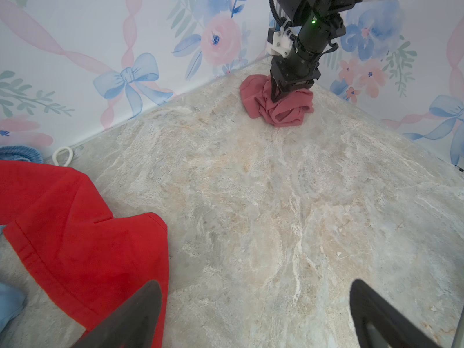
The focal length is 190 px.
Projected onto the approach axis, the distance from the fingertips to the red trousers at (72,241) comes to 15cm.
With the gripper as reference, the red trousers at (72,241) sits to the left.
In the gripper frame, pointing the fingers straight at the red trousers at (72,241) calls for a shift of 26cm left and 11cm down.
